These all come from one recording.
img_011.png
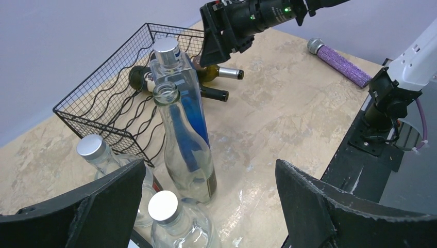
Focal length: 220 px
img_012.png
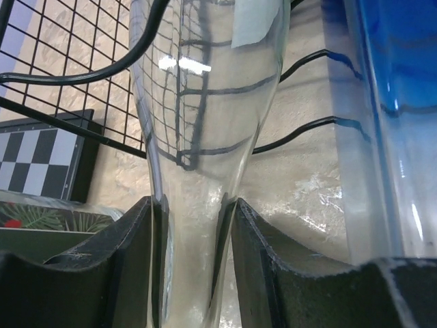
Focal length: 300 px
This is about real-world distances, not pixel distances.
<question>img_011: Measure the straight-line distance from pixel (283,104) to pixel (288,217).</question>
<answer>about 53.8 centimetres</answer>
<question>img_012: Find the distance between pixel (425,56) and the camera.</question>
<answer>about 14.6 centimetres</answer>
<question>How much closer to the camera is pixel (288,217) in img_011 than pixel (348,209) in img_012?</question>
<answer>2.9 centimetres</answer>
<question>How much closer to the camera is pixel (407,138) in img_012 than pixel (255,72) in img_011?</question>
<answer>57.9 centimetres</answer>
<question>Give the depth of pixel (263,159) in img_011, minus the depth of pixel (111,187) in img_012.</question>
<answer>28.2 centimetres</answer>
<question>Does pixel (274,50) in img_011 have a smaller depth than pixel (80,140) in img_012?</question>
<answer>no</answer>
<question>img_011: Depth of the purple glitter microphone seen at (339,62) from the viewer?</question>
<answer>about 68.3 centimetres</answer>
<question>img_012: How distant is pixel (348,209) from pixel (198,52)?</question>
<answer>about 10.8 centimetres</answer>
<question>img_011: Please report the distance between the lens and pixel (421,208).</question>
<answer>about 43.1 centimetres</answer>
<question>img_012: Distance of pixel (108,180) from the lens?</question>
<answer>about 24.8 centimetres</answer>
